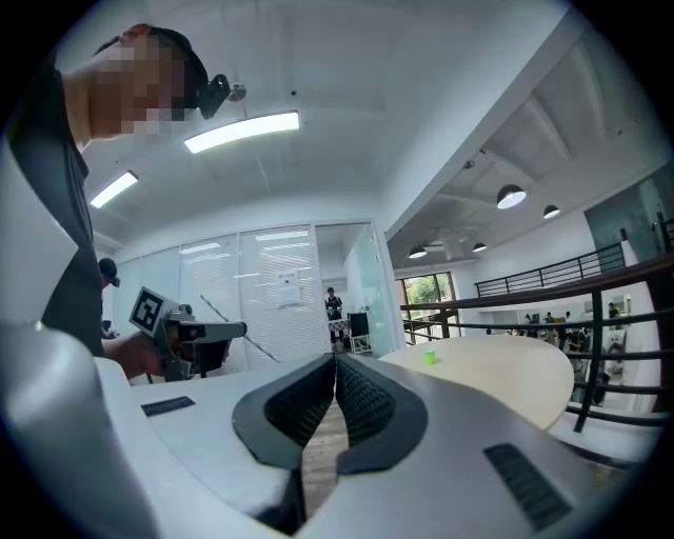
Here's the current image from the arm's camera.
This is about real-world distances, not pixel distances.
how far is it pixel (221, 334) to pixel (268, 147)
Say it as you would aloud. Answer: Two hundred seventy-three centimetres.
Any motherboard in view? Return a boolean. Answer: False
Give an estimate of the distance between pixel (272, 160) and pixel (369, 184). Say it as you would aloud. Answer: One hundred sixty-four centimetres.
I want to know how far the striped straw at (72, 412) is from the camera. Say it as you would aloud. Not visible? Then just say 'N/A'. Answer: N/A
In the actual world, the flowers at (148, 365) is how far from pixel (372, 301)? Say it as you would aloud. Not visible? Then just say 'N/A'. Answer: N/A
